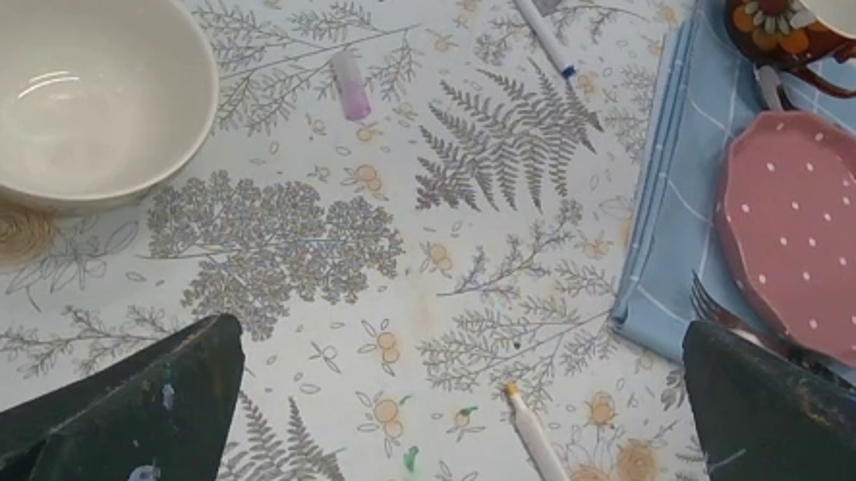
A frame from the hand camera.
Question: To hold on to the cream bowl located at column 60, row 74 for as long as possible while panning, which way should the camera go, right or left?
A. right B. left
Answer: B. left

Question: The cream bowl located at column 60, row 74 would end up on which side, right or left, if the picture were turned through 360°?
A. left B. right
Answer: A. left

